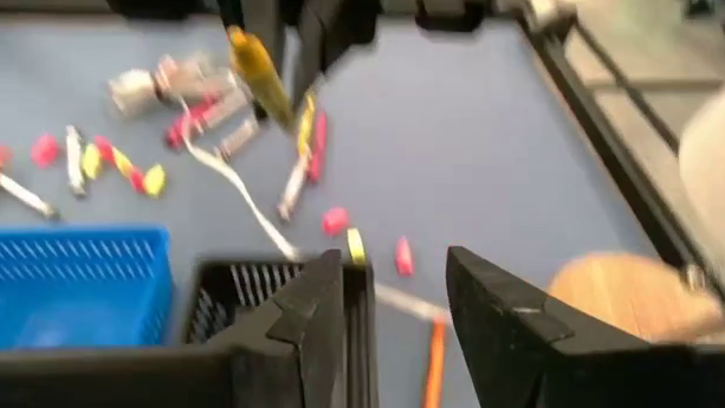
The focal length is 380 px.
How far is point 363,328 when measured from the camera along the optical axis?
24.0 cm

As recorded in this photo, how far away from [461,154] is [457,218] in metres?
0.080

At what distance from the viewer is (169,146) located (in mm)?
368

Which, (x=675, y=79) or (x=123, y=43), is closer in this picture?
(x=123, y=43)

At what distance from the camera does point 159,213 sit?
0.324 meters

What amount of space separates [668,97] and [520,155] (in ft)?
6.516

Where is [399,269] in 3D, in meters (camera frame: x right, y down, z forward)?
(0.029, 0.051, 0.303)

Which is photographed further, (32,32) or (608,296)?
(32,32)

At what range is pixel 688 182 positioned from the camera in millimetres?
146

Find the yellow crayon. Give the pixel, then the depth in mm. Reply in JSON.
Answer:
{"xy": [258, 70], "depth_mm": 90}

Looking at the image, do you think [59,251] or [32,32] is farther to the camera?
[32,32]

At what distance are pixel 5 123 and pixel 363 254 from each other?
14.93 inches

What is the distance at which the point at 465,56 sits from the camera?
0.497 m

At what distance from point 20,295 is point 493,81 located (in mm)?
501

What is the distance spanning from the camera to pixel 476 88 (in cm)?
45.9

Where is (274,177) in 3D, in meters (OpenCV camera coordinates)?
(-0.081, -0.024, 0.356)

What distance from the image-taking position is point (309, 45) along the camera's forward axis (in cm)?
14.1

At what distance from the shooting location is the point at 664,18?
2.303 metres
